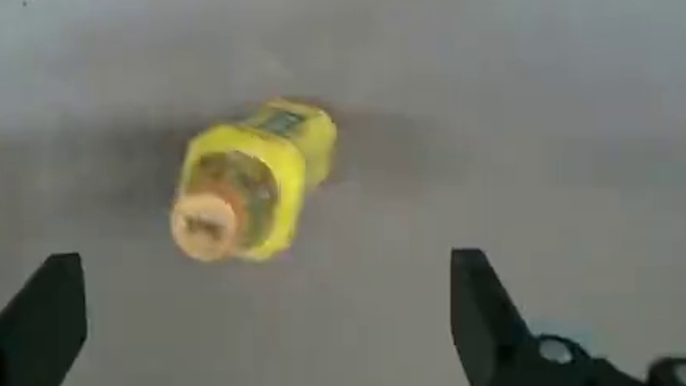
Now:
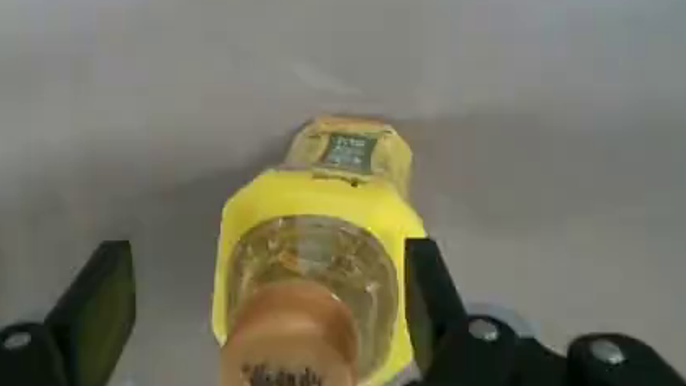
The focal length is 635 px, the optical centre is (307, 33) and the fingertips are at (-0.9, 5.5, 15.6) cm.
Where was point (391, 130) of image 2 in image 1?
[323, 114]
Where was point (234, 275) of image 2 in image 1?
[192, 174]
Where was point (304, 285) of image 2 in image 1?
[227, 187]
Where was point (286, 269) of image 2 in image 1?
[220, 177]
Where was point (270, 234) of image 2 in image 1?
[215, 158]
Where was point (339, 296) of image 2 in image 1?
[249, 196]
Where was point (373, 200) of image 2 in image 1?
[278, 151]
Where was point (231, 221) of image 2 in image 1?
[198, 151]
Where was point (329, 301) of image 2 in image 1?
[242, 196]
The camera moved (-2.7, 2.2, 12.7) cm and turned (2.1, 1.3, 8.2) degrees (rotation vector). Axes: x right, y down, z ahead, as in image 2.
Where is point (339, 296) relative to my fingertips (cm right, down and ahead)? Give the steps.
Match in image 1: (249, 196)
Lens distortion: small
Corrected for the turn = (249, 196) rotated by (-2.1, -1.3, -8.2) degrees = (260, 229)
Shift in x = 260 − 339 = -79 px
Pixels from centre = 260 − 307 = -47 px
Depth = (focal length × move right − pixels from centre × move ahead) ÷ shift = (635 × (-2.7) − (-47) × 12.7) ÷ (-79) = (-1714.5 − (-596.9)) ÷ (-79) = -1117.6 ÷ (-79) = 14.1 cm
Right of the camera = (x − centre x) × depth ÷ focal length = (339 − 307) × 14.1 ÷ 635 = 0.7 cm
Down from the camera = (y − centre y) × depth ÷ focal length = (296 − 33) × 14.1 ÷ 635 = 5.8 cm
From the fingertips = (right, down, depth) − fingertips = (0.7, 5.8, 14.1) − (-0.9, 5.5, 15.6) = (1.6, 0.3, -1.5) cm
Between the fingers? yes
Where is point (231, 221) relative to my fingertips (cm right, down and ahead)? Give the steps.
Match in image 1: (198, 151)
Lens distortion: small, but the parallax is too slight for a reliable depth
Estimated depth ≈ 18.4 cm
Right of the camera = (x − centre x) × depth ÷ focal length = (231 − 307) × 18.4 ÷ 635 = -2.2 cm
Down from the camera = (y − centre y) × depth ÷ focal length = (221 − 33) × 18.4 ÷ 635 = 5.4 cm
From the fingertips = (right, down, depth) − fingertips = (-2.2, 5.4, 18.4) − (-0.9, 5.5, 15.6) = (-1.3, -0.1, 2.8) cm
Between the fingers? no
